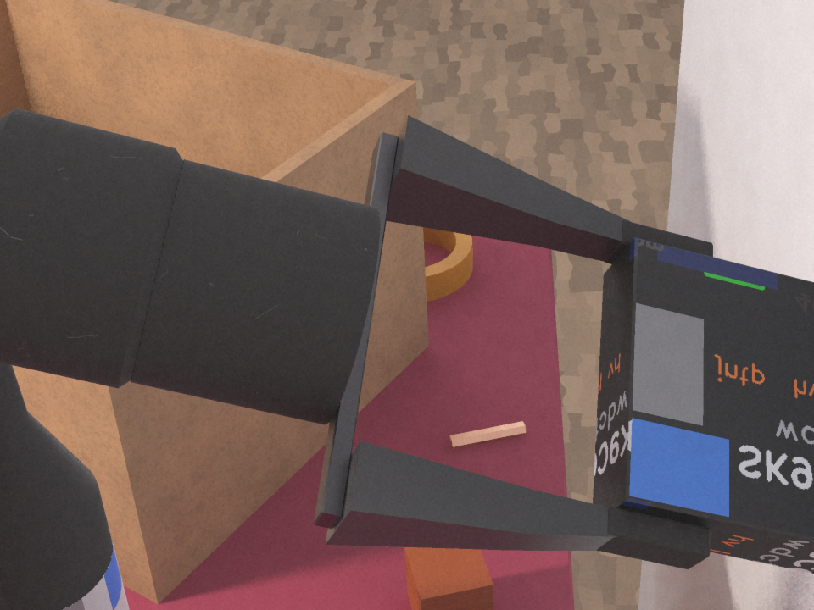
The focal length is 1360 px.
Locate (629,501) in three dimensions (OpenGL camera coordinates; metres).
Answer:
(0.064, -0.057, -0.391)

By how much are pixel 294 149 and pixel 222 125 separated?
6.8cm

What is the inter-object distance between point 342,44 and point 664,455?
2918mm

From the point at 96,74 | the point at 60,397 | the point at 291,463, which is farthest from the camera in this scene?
the point at 96,74

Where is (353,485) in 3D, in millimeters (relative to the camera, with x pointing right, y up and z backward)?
(-15, -49, -369)

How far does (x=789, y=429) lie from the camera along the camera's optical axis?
0.42 metres

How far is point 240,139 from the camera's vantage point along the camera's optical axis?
1011 millimetres

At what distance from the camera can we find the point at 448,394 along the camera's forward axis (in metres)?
0.98

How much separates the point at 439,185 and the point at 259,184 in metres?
0.06

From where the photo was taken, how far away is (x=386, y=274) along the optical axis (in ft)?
3.09

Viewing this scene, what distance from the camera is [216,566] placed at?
853 millimetres

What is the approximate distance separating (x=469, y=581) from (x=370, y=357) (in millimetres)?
226

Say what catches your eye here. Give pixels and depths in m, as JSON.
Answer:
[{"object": "block", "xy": [448, 579], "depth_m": 0.778}]

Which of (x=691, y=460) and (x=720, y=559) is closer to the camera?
(x=691, y=460)

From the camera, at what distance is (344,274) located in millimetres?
376

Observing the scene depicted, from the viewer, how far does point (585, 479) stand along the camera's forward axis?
199.1cm

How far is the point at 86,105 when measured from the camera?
1.10 metres

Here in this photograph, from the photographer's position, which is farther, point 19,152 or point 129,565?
point 129,565
